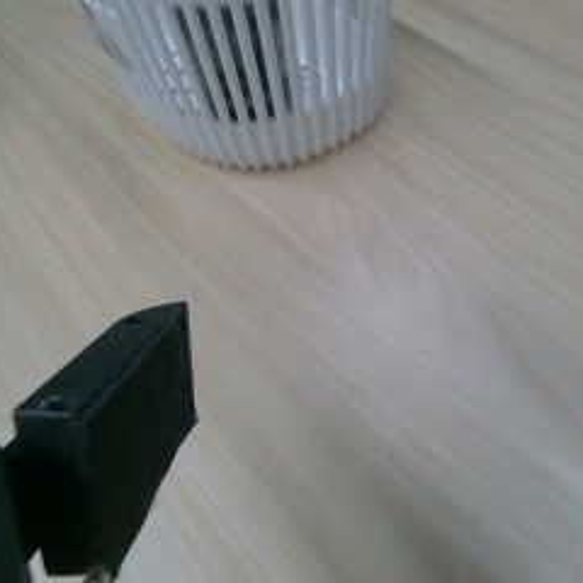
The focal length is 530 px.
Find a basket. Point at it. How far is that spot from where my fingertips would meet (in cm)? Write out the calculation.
Where the fingertips would meet: pixel (385, 322), depth ≈ 11.2 cm
Basket: pixel (256, 74), depth ≈ 20.1 cm
Ahead = object depth - fingertip depth = 20.1 - 11.2 = 8.9 cm
Right of the fingertips ≈ -4.2 cm
Down from the fingertips ≈ -8.9 cm
Straight-line distance = sqrt(ahead^2 + right^2 + down^2) = sqrt(8.9^2 + (-4.2)^2 + (-8.9)^2) = 13.3 cm
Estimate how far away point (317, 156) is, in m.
0.253
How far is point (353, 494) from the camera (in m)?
0.171
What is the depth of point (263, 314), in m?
0.209
